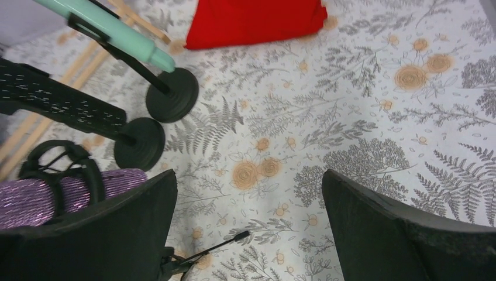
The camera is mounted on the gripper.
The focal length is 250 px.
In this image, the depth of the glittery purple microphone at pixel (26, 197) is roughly eighteen centimetres.
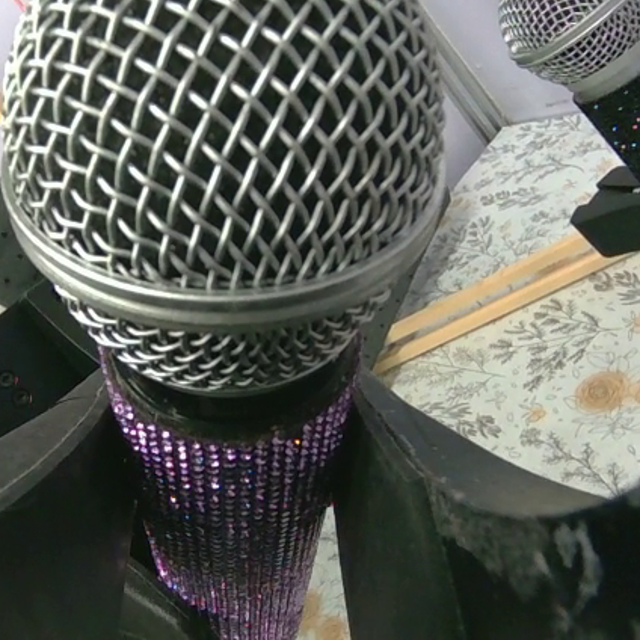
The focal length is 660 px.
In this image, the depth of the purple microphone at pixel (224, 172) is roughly seven centimetres.
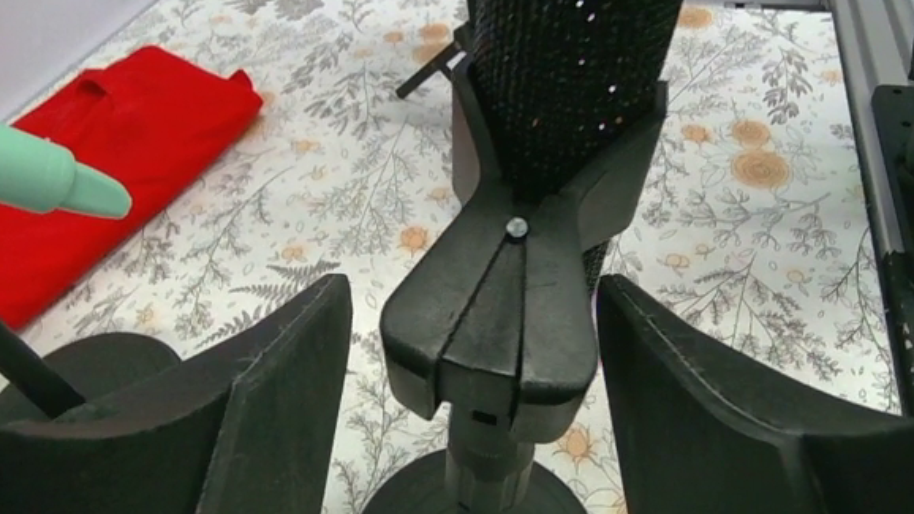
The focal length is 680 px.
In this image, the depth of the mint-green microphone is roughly twenty-eight centimetres.
